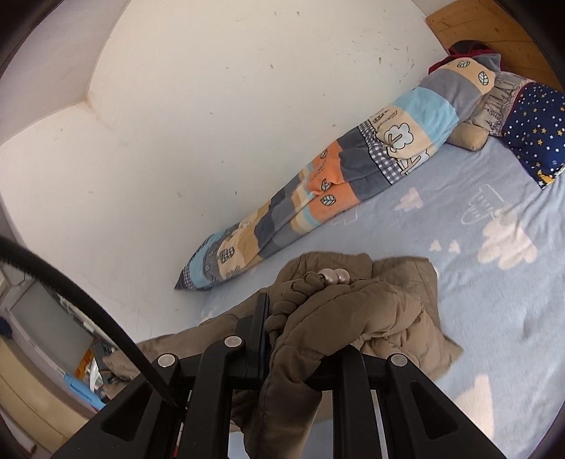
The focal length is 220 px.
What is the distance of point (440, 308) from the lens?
0.267 metres

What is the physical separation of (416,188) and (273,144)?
807mm

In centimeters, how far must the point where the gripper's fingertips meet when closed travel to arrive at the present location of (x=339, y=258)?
36.2

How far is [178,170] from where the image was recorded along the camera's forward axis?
1.304 meters

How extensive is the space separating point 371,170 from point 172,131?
1191 mm

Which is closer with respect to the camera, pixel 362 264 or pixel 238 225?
pixel 362 264

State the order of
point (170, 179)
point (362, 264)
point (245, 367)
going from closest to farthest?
point (245, 367) < point (362, 264) < point (170, 179)

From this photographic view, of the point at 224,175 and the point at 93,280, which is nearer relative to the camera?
the point at 93,280

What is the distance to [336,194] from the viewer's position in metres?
0.695

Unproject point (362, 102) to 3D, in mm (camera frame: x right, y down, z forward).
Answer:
(405, -685, 840)

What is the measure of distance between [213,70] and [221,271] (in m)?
1.083

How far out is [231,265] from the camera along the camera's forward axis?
1.005 metres

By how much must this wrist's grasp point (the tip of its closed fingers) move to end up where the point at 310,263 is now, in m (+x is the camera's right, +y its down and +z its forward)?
(0.073, 0.009, 0.375)

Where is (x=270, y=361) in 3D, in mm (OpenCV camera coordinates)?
(-3, 45, 74)

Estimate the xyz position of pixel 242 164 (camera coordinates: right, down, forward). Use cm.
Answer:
(-21.3, -46.3, 120.5)

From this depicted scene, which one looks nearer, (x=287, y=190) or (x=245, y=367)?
(x=245, y=367)

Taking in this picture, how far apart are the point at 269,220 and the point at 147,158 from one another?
3.654 feet

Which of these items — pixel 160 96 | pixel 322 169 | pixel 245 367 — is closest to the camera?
pixel 245 367

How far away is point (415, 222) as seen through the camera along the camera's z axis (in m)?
0.444

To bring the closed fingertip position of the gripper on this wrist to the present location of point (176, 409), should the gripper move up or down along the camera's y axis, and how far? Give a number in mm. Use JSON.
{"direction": "down", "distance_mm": 19}

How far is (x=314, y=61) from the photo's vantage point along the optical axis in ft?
2.486

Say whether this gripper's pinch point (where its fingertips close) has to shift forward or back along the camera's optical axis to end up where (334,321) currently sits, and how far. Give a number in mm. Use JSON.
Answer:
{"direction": "back", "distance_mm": 53}

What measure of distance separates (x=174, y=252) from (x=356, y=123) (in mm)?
1280

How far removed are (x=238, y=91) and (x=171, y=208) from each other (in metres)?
0.893

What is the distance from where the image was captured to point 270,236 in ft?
2.879

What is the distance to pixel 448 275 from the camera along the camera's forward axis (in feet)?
0.955

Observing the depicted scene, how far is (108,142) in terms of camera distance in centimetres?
113.6
